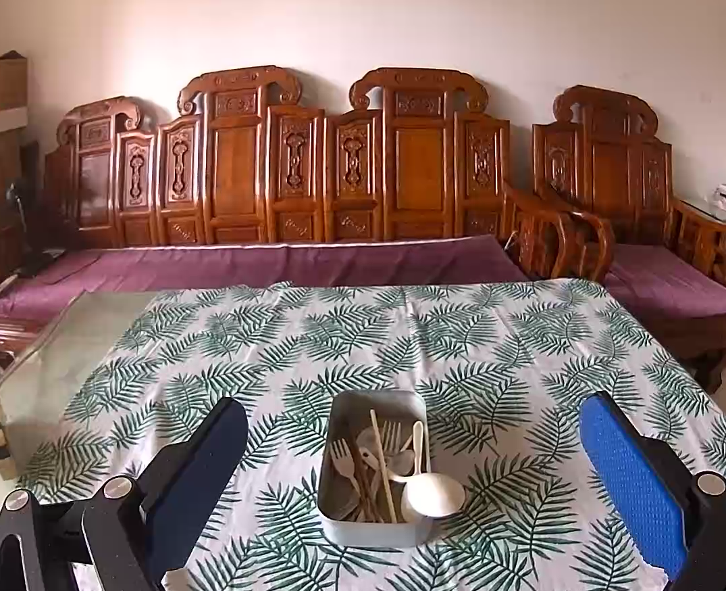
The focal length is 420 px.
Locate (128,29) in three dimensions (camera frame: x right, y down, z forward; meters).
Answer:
(-1.059, -1.112, 1.311)

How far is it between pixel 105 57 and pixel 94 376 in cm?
152.9

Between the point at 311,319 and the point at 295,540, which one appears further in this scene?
the point at 311,319

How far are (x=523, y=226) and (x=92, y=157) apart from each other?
180.6 centimetres

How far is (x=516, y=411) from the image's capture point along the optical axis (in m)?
0.566

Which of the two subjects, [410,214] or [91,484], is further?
[410,214]

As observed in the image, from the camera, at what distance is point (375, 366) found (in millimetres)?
684

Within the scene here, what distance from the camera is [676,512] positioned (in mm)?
58

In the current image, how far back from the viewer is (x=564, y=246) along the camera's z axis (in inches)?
38.39

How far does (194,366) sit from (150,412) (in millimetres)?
129

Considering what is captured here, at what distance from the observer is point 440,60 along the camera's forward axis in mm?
1383

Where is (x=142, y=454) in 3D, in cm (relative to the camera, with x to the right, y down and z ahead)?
(-31.6, 22.2, 49.6)

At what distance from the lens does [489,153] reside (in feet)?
4.784

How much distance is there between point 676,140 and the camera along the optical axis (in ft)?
4.641

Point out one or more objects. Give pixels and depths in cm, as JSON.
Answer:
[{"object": "table", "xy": [483, 349], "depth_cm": 71.0}, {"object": "grey rectangular container", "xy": [375, 533], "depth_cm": 37.1}, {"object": "white spoon", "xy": [433, 495], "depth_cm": 37.8}, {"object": "carved wooden sofa", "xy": [294, 174], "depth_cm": 150.1}]

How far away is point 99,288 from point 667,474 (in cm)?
151.2

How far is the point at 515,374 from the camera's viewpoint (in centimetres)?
64.3

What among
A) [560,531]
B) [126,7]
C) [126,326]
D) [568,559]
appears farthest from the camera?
[126,7]
